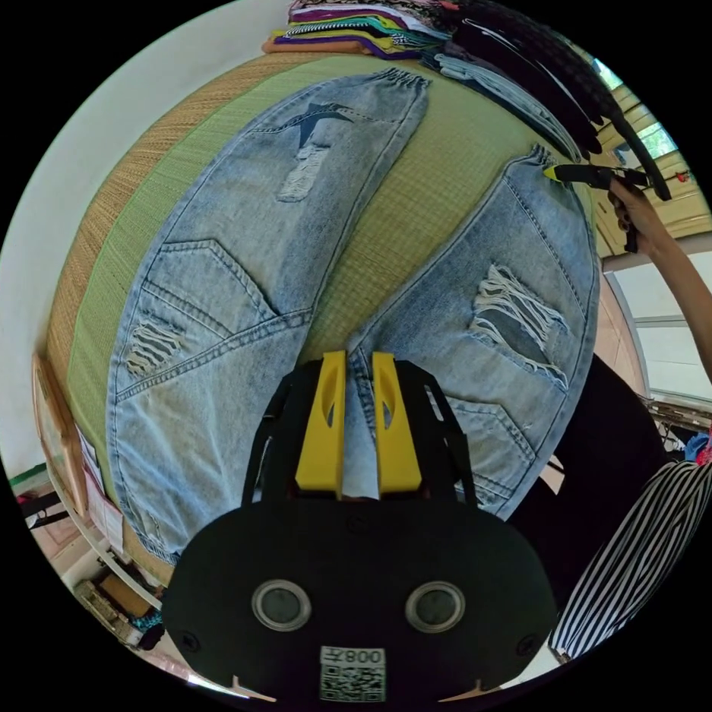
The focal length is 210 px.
Could you check if pixel [426, 349] is closer to the camera than 210 mm? Answer: yes
Give the depth of pixel [204, 223] relative to the camera. In mm, please. A rough figure will do. Answer: 160
Say the depth of pixel [419, 441]. In mm, please. A rough figure will do. Answer: 73
